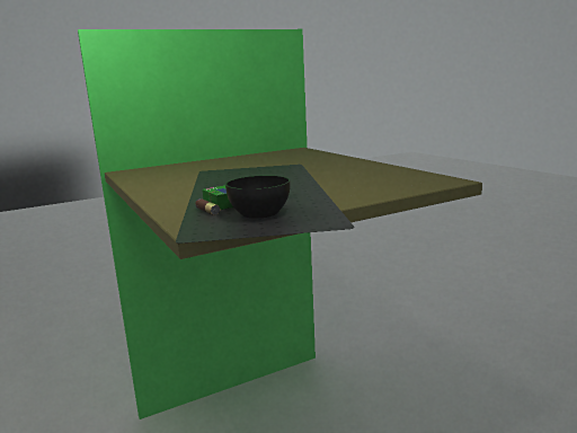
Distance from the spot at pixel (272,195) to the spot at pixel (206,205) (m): 0.150
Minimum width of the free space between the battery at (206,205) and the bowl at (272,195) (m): 0.027
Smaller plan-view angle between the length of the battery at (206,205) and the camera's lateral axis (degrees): 55
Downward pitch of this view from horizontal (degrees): 16
